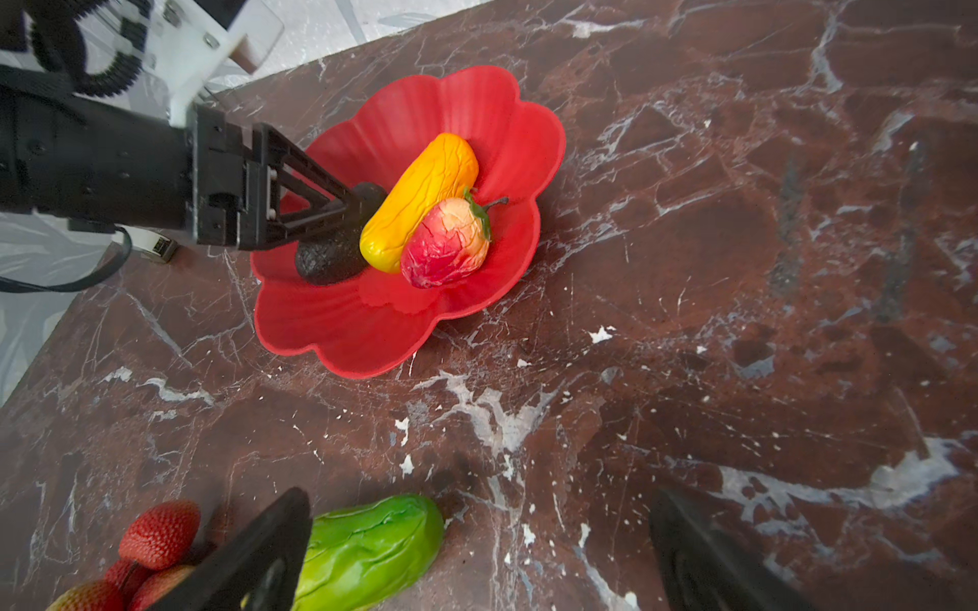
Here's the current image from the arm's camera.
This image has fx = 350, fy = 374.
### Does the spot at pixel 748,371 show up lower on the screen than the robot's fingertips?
no

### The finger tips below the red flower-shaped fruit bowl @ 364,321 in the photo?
yes

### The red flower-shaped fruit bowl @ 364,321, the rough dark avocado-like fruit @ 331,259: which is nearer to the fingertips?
the red flower-shaped fruit bowl

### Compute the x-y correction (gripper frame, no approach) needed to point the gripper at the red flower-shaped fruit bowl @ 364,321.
3.2 inches to the left, then 1.6 inches down

